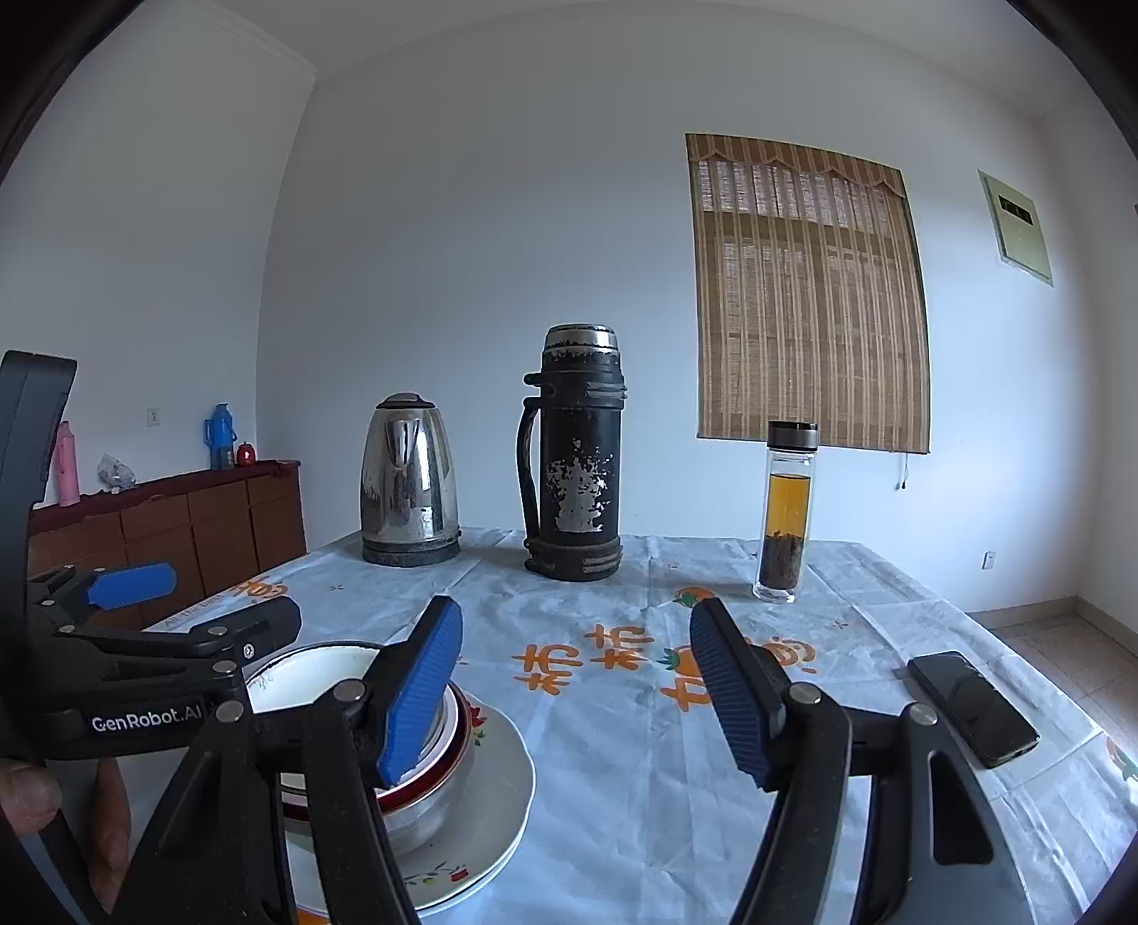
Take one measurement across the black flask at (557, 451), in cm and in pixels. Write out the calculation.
Actual size ≈ 14.1 cm
Edge pixels: (517, 451), (619, 453)
Size in the image = √((619 − 517)² + (453 − 451)²) = 102 px
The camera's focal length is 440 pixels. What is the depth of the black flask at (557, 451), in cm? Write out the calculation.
Depth = focal length × actual size ÷ size in the image = 440 × 14.1 ÷ 102 = 60.8 cm
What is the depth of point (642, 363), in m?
1.753
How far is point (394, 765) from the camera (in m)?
0.068
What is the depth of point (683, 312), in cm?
168.7
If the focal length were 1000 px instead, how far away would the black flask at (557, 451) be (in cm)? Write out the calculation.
Depth = focal length × actual size ÷ size in the image = 1000 × 14.1 ÷ 102 = 138.2 cm
